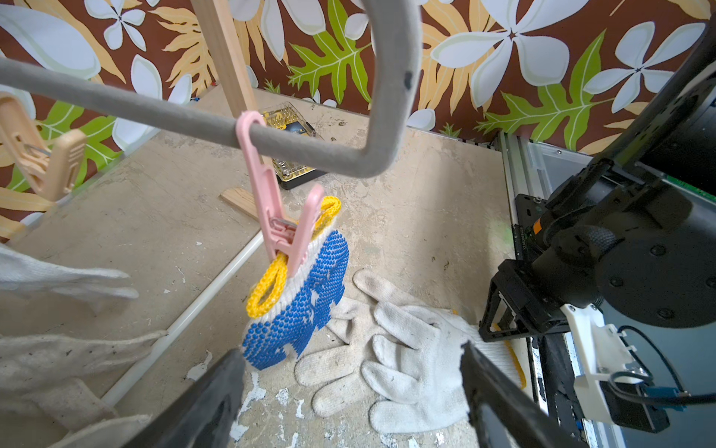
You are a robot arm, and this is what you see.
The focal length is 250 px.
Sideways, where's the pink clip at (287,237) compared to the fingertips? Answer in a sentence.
The TCP must translate sideways to align with the pink clip at (287,237), by 3.3 cm to the left.

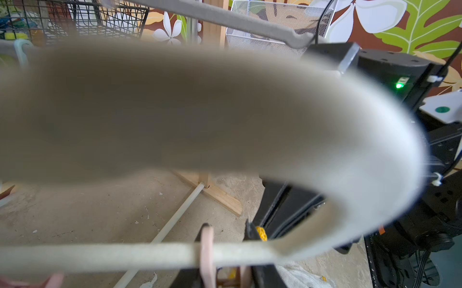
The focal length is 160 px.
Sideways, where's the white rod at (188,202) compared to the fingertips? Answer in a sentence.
The TCP must translate sideways to align with the white rod at (188,202), by 9.3 cm to the left.

